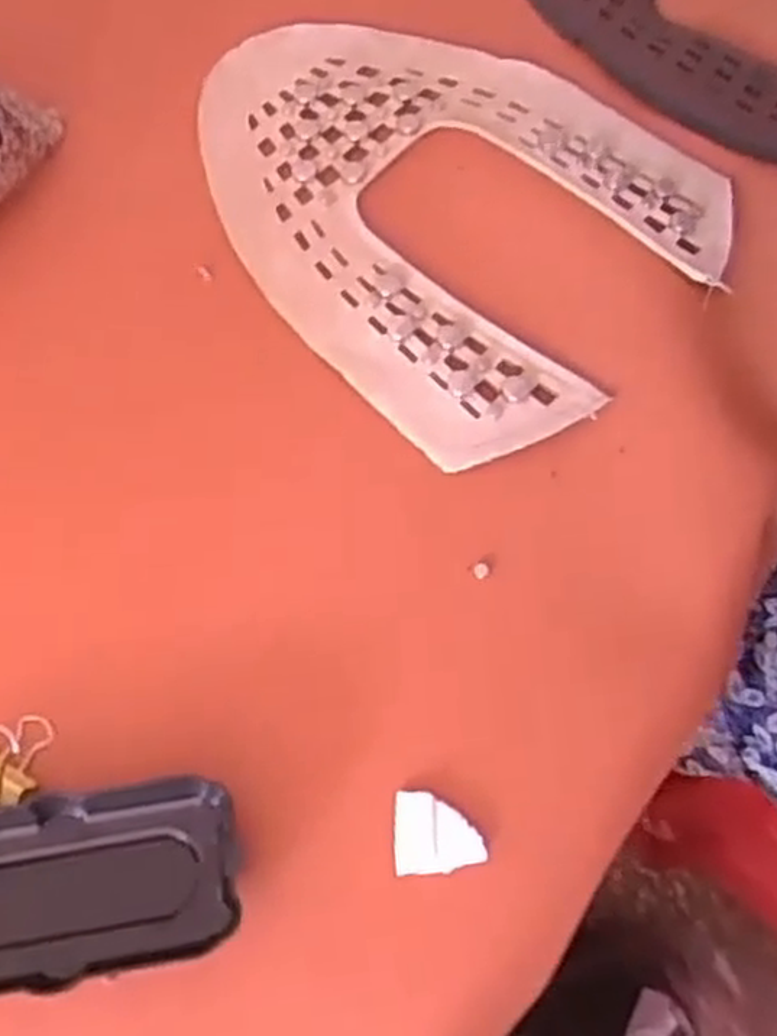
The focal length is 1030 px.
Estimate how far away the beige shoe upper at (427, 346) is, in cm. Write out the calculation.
Edge pixels: (222, 55), (602, 411)
Physical size ≈ 23.6 cm
Size in the image = sqrt((602 - 222)^2 + (411 - 55)^2) = 521 px
Depth = focal length * physical size / size in the image = 1030 * 23.6 / 521 = 46.7 cm
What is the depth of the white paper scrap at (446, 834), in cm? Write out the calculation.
Edge pixels: (393, 849), (487, 849)
Physical size ≈ 3.1 cm
Size in the image = 487 - 393 = 94 px
Depth = focal length * physical size / size in the image = 1030 * 3.1 / 94 = 34.0 cm
